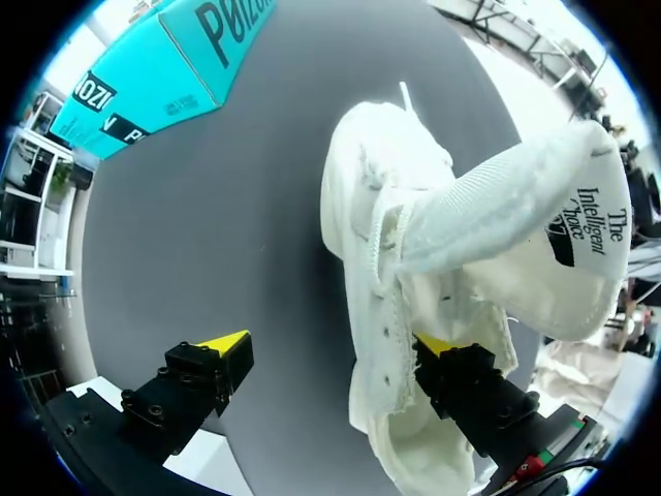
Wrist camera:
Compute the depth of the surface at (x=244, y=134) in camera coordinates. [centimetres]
18.7 centimetres or so.
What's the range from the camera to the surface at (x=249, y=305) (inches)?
Roughly 6.8 inches.
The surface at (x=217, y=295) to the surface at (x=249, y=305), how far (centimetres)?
Around 3.3 centimetres.
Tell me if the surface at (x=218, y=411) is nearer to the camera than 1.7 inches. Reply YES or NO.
NO.
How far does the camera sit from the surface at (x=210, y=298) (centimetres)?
About 17.4 centimetres.
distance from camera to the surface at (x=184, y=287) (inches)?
6.9 inches.
